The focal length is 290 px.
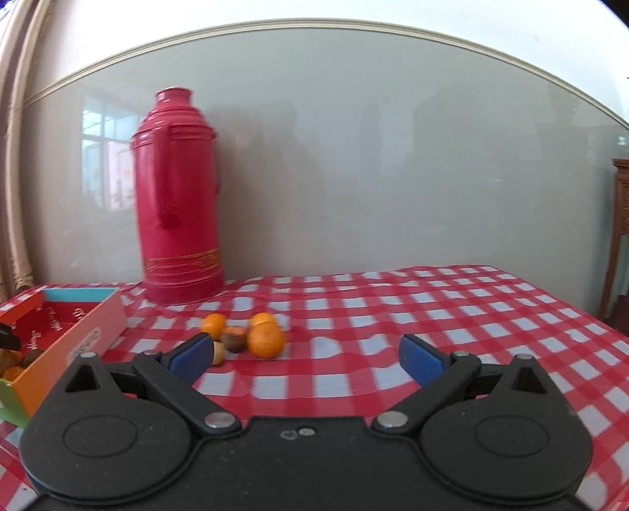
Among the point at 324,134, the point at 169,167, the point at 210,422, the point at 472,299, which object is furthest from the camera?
the point at 324,134

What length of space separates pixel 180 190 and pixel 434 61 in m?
0.581

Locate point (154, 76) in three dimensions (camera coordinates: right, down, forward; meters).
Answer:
(-0.328, -0.410, 0.466)

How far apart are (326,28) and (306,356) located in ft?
2.014

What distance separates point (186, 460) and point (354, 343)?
282 millimetres

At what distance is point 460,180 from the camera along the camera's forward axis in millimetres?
546

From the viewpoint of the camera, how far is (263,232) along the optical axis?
1.829 ft

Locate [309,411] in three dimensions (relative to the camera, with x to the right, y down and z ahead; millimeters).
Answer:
(2, 114, 212)

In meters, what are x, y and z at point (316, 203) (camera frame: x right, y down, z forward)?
(0.017, -0.123, 0.549)

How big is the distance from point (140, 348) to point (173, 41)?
61.4cm

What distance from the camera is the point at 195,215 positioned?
42.0cm

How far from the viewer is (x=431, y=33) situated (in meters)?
0.457

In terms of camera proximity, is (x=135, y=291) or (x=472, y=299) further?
(x=135, y=291)

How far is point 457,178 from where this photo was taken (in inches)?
21.45

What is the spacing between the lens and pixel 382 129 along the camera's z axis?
51.8cm

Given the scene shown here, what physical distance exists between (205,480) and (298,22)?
2.249 ft

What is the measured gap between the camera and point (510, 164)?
1.762ft

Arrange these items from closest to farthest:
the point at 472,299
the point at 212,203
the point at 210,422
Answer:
the point at 210,422 → the point at 472,299 → the point at 212,203

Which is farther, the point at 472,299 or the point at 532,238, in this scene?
the point at 532,238

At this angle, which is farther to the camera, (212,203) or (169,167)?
(212,203)

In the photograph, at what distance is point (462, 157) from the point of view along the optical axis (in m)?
0.534

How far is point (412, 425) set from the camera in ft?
0.178

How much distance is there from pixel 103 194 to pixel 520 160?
0.971 m
